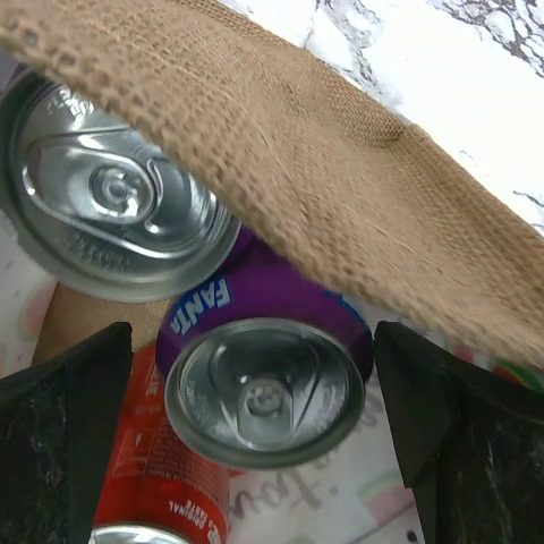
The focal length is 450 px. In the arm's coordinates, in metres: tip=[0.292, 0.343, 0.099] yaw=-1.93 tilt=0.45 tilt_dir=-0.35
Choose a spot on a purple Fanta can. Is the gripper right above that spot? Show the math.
Purple Fanta can: pixel (265, 351)
Where the gripper would land: (253, 328)
Offset right in the image: about 0.005 m
Offset up in the image: about 0.013 m, ignoring height (the point only appears below the landing spot because of the viewpoint)
Image right, in the arm's axes = (cos(yaw), sin(yaw)) = (cos(-1.93), sin(-1.93)) = (-0.352, -0.936)
Image up, in the arm's axes = (-sin(yaw), cos(yaw)) = (0.936, -0.352)
Move = offset right * image right + offset up * image up = 0.005 * (-0.352, -0.936) + 0.013 * (0.936, -0.352) = (0.010, -0.009) m
New position = tip + move = (0.292, 0.343) + (0.010, -0.009) = (0.302, 0.334) m
Length of the move = sqrt(0.010^2 + (-0.009)^2) = 0.013 m
Lined up (within 0.02 m)? 0.013 < 0.02, so yes
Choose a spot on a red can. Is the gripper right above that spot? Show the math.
Red can: pixel (164, 493)
Where the gripper would land: (253, 328)
Offset right in the image: about -0.034 m
Offset up in the image: about -0.064 m
Image right, in the arm's axes = (cos(yaw), sin(yaw)) = (cos(-1.93), sin(-1.93)) = (-0.352, -0.936)
Image up, in the arm's axes = (-sin(yaw), cos(yaw)) = (0.936, -0.352)
Move = offset right * image right + offset up * image up = -0.034 * (-0.352, -0.936) + (-0.064) * (0.936, -0.352) = (-0.048, 0.054) m
New position = tip + move = (0.292, 0.343) + (-0.048, 0.054) = (0.244, 0.397) m
Length of the move = sqrt((-0.048)^2 + 0.054^2) = 0.072 m
Lined up (within 0.02 m)? 0.072 >= 0.02, so no
